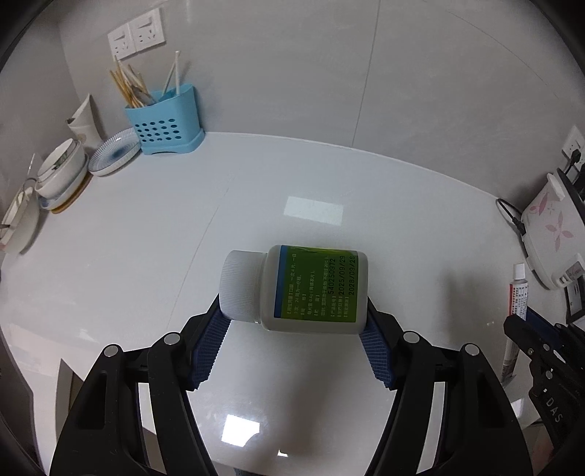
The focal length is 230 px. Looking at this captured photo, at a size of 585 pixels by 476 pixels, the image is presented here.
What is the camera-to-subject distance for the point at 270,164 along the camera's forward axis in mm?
388

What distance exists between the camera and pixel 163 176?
379 millimetres

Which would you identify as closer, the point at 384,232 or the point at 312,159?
the point at 384,232

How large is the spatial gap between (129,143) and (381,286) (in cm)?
63.9

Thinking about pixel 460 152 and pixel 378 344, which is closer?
pixel 378 344

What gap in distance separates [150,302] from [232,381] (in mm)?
150

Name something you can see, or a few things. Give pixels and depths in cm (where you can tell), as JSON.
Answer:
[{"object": "blue utensil holder", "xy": [164, 121], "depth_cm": 34.6}, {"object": "plate", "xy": [115, 154], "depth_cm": 42.4}, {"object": "white pill bottle", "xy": [314, 290], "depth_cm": 9.5}, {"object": "ointment tube", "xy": [517, 293]}]

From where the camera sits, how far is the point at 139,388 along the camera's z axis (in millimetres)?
190

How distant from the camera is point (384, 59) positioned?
9.80 inches

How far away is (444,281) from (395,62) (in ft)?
1.155

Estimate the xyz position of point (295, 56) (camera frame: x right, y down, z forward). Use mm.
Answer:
(8, -305, 283)

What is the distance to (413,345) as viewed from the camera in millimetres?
69

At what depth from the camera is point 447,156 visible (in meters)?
0.360

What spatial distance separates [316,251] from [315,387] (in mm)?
190

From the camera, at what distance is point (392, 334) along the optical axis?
0.258 feet

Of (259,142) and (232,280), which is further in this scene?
(259,142)

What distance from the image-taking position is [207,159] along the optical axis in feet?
1.308

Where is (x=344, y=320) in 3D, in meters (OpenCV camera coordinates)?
(0.023, 0.034, 0.090)
